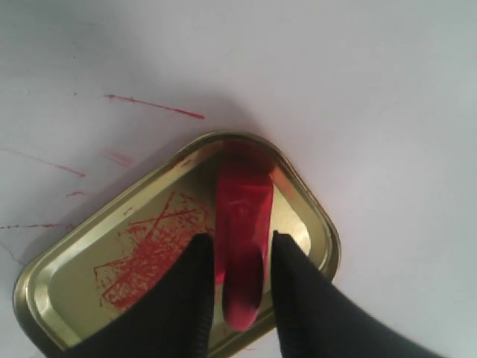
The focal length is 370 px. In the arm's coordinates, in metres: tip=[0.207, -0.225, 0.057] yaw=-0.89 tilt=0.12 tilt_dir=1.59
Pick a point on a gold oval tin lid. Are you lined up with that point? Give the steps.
Gold oval tin lid: pixel (86, 280)
Going straight down, the gripper lands at: (242, 260)
Error right in the picture ≈ -0.071 m
Error up in the picture ≈ -0.032 m
Picture right, in the arm's axes = (cos(yaw), sin(yaw)) = (cos(-0.89), sin(-0.89)) = (0.629, -0.777)
Picture up, in the arm's axes = (-sin(yaw), cos(yaw)) = (0.777, 0.629)
Move = error right · picture right + error up · picture up = -0.071 · (0.629, -0.777) + (-0.032) · (0.777, 0.629) = (-0.070, 0.035) m
New position = tip + move = (0.207, -0.225) + (-0.070, 0.035) = (0.137, -0.190) m
Length of the move = √((-0.070)² + 0.035²) = 0.078 m
Lined up (within 0.02 m)? 0.078 ≥ 0.02, so no
